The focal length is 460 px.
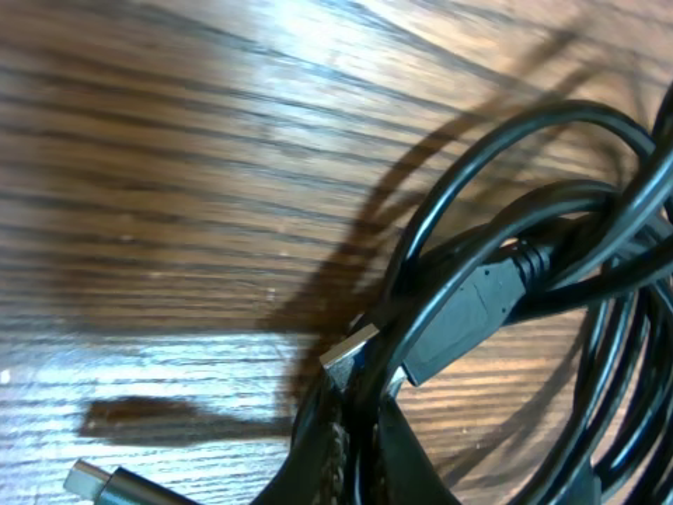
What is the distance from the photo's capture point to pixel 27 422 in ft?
0.318

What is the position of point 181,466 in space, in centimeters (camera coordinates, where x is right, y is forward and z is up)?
(-3.7, 11.2, -5.2)

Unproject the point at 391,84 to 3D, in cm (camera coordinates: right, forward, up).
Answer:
(1.2, 9.7, 3.6)

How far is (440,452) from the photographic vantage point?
140mm

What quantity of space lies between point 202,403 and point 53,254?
4.6 cm

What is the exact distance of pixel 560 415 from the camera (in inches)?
6.07

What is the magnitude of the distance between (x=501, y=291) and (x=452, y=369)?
0.131ft

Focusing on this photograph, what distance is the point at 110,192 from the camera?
0.287ft

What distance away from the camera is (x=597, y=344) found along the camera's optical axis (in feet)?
0.452

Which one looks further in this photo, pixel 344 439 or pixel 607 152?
pixel 607 152

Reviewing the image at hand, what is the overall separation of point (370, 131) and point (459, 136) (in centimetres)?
2.3

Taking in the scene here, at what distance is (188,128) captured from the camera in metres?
0.088

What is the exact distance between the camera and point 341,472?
6.8cm

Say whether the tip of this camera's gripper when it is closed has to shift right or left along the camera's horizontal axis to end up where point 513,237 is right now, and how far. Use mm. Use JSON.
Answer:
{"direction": "right", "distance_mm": 35}

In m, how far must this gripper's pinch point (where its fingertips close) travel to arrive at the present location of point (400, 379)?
0.012

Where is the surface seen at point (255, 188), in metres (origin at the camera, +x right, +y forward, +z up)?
(-0.016, 0.095, 0.013)

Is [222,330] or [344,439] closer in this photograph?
[344,439]

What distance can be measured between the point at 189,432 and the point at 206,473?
0.045 feet

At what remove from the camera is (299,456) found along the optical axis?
0.066 m

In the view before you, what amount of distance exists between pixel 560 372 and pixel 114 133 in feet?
0.471

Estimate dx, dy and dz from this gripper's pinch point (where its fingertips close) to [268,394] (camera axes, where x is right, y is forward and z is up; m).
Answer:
(-0.022, 0.018, -0.001)

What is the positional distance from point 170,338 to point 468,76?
8.8 cm

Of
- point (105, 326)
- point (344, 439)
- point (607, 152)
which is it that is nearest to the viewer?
point (344, 439)

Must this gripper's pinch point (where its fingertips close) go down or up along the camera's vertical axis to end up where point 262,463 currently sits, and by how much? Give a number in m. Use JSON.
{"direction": "down", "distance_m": 0.021}

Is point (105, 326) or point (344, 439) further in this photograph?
point (105, 326)

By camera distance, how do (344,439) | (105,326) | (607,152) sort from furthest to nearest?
1. (607,152)
2. (105,326)
3. (344,439)

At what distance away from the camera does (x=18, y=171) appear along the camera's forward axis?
0.082 m
